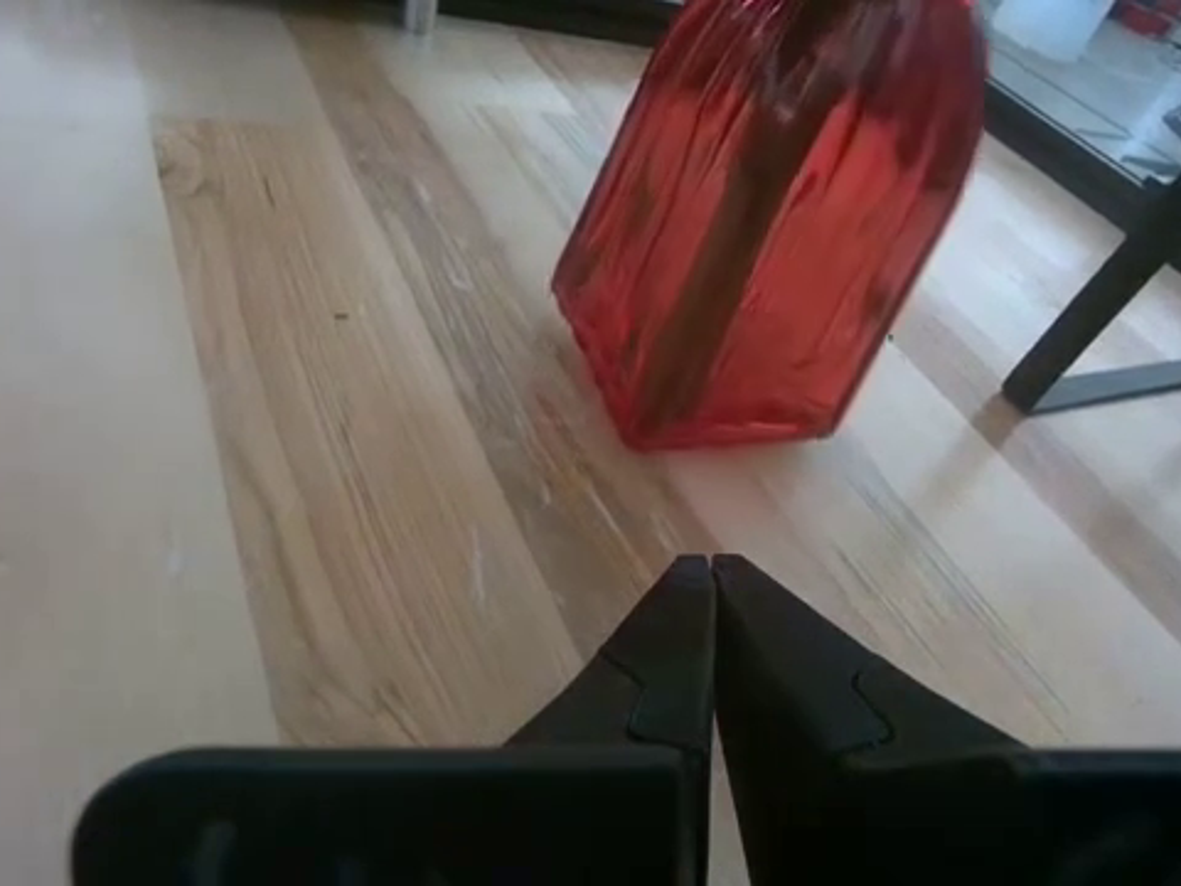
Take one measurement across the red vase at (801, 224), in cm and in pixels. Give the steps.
Real size ≈ 6.2 cm
Edges: (616, 141), (916, 276)
Apparent size = √((916 − 616)² + (276 − 141)²) = 329 px
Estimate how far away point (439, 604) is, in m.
0.122
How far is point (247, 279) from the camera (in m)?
0.159
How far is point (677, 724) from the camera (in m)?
0.062
